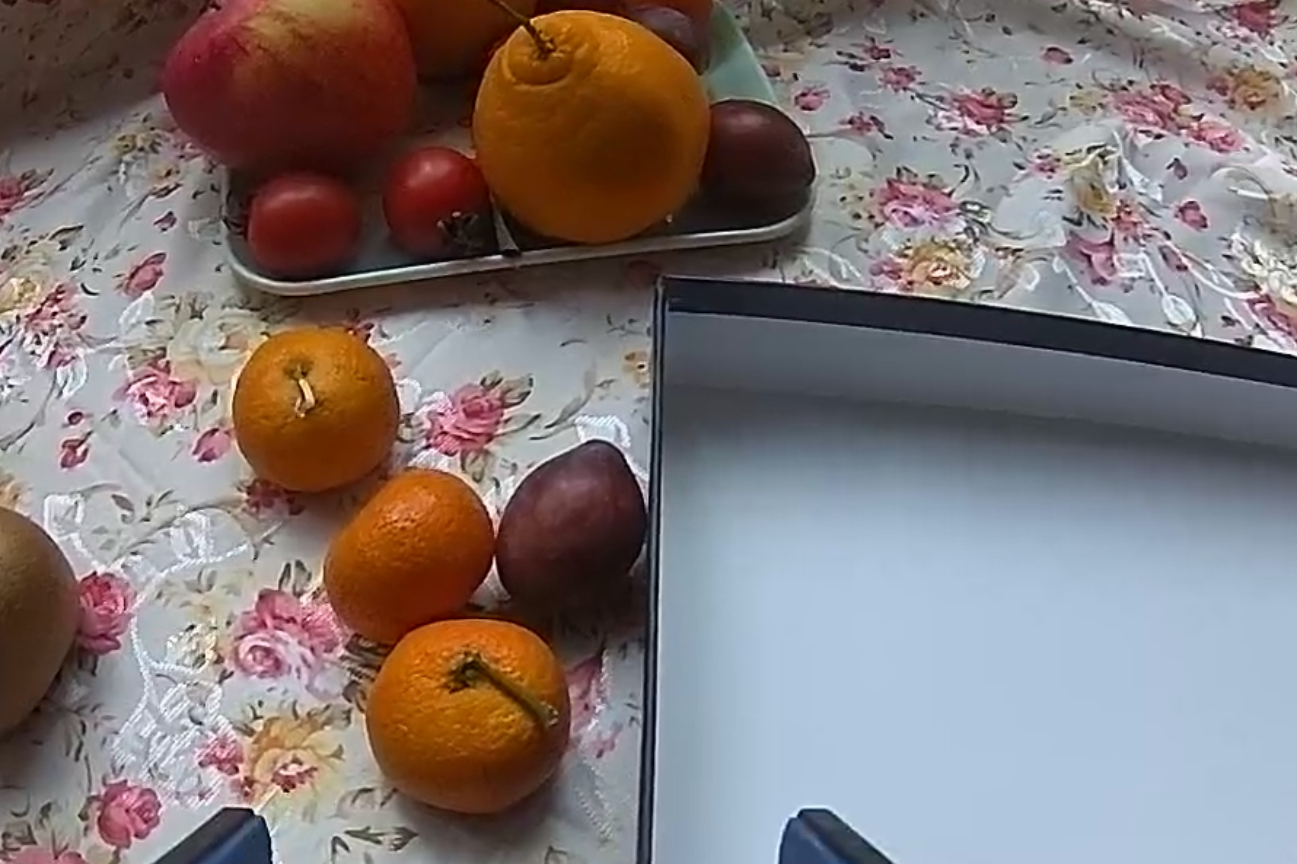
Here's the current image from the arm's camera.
If you stood where the camera is, facing the same way, which way, right or left, would you turn your head to look straight at the apple @ 300,69? Return JSON. Answer: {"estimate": "left"}
Along a one-metre shelf, which could you line up more of, end to end: the red cherry tomato @ 437,200 or the apple @ 300,69? Return JSON. Answer: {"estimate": "the red cherry tomato"}
If your eyes travel up the frame, which of the apple @ 300,69 or the red cherry tomato @ 437,200 is the final one they meet? Return JSON. Answer: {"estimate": "the apple"}
